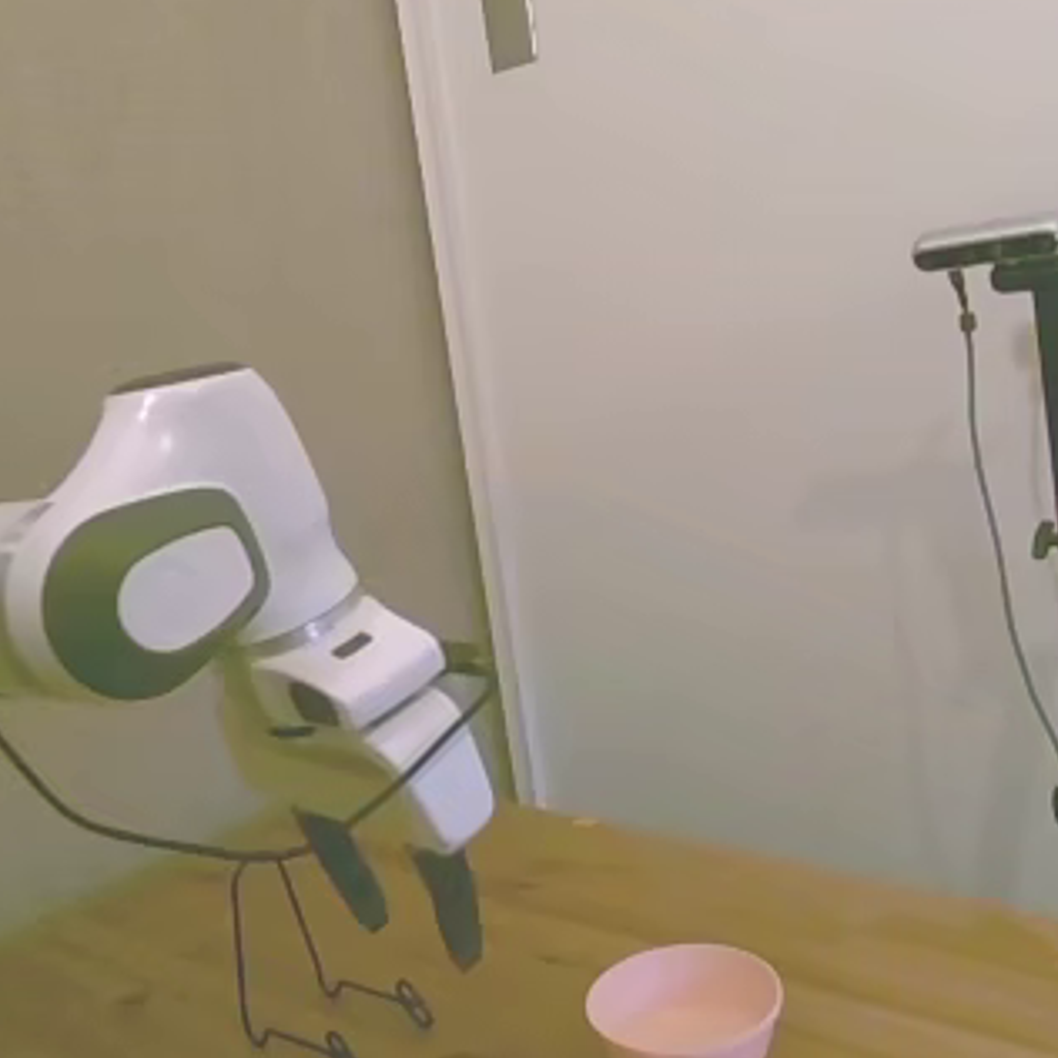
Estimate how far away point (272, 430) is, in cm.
63.3
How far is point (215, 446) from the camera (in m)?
0.611
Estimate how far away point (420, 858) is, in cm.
69.8
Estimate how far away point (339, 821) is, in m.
0.771
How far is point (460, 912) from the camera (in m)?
0.719
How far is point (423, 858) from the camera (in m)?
0.695
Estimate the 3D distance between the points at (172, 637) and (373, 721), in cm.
10.9
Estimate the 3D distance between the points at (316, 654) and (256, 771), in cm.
15.6
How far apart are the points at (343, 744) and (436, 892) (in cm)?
9.6
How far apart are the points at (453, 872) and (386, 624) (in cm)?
14.3
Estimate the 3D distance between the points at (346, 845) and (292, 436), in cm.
25.7
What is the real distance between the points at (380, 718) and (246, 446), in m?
0.144
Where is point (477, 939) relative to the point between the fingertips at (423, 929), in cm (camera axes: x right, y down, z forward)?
3.4, -0.2, -3.4
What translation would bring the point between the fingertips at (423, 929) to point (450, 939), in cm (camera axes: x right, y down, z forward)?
2.0, -0.5, -4.7
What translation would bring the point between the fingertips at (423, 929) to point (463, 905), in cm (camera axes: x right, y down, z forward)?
2.8, -2.4, -5.0
